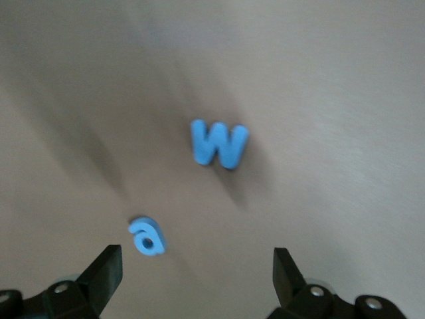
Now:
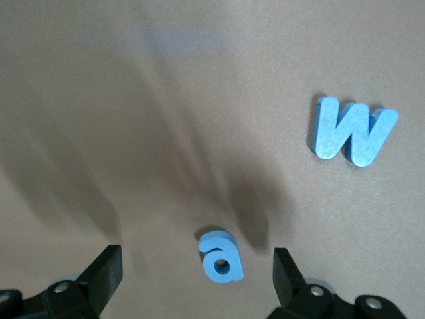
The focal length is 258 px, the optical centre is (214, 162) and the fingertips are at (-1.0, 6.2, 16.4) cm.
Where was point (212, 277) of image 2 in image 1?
[142, 251]
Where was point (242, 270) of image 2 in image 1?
[162, 245]
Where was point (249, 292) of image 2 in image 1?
[172, 262]
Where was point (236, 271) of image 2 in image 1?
[158, 246]
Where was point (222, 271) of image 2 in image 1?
[149, 247]
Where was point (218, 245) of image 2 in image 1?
[142, 228]
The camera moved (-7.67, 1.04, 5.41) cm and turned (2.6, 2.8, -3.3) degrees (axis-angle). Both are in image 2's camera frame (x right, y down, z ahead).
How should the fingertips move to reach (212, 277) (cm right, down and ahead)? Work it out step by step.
Match in image 1: (142, 251)
Lens distortion: small
Corrected for the turn = (142, 251) rotated by (-2.6, -2.8, 3.3) degrees = (121, 261)
Shift in x = 121 − 212 = -91 px
Pixels from centre = 121 − 214 = -93 px
Depth = (focal length × move right − pixels from centre × move ahead) ÷ shift = (258 × (-7.67) − (-93) × 5.41) ÷ (-91) = (-1978.86 − (-503.13)) ÷ (-91) = -1475.73 ÷ (-91) = 16.2 cm
Right of the camera = (x − centre x) × depth ÷ focal length = (212 − 214) × 16.2 ÷ 258 = -0.1 cm
Down from the camera = (y − centre y) × depth ÷ focal length = (277 − 162) × 16.2 ÷ 258 = 7.2 cm
Offset = (right, down, depth) − fingertips = (-0.1, 7.2, 16.2) − (-1.0, 6.2, 16.4) = (0.9, 1.0, -0.2) cm
Between the fingers? maybe
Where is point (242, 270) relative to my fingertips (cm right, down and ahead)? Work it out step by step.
Match in image 1: (162, 245)
Lens distortion: small
Corrected for the turn = (162, 245) rotated by (-2.6, -2.8, 3.3) degrees = (143, 256)
Shift in x = 143 − 242 = -99 px
Pixels from centre = 143 − 214 = -71 px
Depth = (focal length × move right − pixels from centre × move ahead) ÷ shift = (258 × (-7.67) − (-71) × 5.41) ÷ (-99) = (-1978.86 − (-384.11)) ÷ (-99) = -1594.75 ÷ (-99) = 16.1 cm
Right of the camera = (x − centre x) × depth ÷ focal length = (242 − 214) × 16.1 ÷ 258 = 1.7 cm
Down from the camera = (y − centre y) × depth ÷ focal length = (270 − 162) × 16.1 ÷ 258 = 6.7 cm
Offset = (right, down, depth) − fingertips = (1.7, 6.7, 16.1) − (-1.0, 6.2, 16.4) = (2.7, 0.5, -0.3) cm
Between the fingers? maybe
